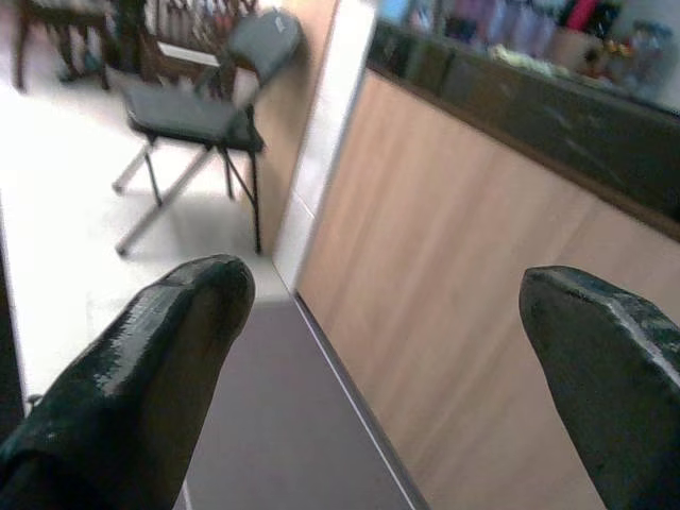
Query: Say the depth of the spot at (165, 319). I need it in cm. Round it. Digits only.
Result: 7
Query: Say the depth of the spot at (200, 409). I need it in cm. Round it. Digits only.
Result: 8
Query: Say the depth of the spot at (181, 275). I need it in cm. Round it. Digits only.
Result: 8
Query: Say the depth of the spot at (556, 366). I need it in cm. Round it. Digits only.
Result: 9
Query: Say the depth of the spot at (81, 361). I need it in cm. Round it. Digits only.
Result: 6
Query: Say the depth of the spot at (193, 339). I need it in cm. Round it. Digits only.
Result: 7
